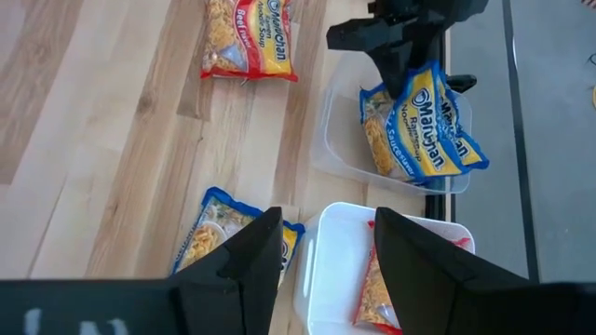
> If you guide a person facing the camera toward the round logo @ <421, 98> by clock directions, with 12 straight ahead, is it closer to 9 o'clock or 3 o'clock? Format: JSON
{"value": "9 o'clock"}
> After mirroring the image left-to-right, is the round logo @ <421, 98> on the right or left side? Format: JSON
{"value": "left"}
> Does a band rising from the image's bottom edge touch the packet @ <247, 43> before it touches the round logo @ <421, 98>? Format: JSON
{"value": "no"}
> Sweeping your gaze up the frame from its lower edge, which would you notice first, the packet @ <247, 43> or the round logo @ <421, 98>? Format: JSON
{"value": "the round logo"}
